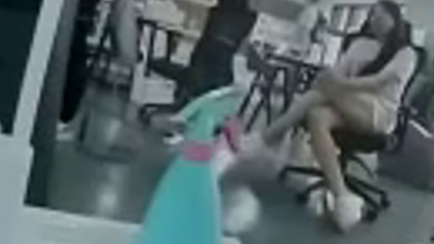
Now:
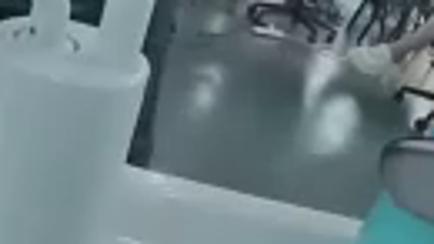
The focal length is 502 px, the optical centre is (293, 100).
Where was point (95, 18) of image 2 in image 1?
[10, 134]
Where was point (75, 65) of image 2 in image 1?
[5, 151]
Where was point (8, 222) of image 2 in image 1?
out of view
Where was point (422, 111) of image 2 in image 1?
[302, 186]
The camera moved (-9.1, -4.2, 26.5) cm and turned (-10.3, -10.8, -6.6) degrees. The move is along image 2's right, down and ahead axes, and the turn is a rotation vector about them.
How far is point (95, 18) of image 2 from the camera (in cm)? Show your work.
In image 1: (10, 134)
Lens distortion: too large to triangulate
Depth: about 53.5 cm
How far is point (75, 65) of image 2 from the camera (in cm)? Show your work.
In image 1: (5, 151)
Lens distortion: too large to triangulate
Depth: about 14.8 cm
